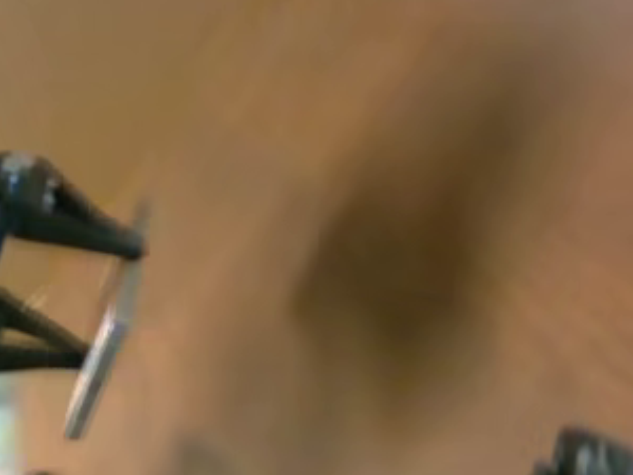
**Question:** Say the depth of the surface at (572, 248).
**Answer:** 38.5 centimeters.

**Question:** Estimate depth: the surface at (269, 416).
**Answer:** 47.5 centimeters.

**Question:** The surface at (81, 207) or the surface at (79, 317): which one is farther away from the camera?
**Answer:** The surface at (79, 317).

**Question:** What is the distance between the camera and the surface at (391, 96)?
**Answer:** 57.0 centimeters.

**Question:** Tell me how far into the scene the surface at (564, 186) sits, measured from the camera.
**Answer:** 41.0 centimeters.

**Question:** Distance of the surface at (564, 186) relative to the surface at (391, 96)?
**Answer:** 19.6 centimeters.

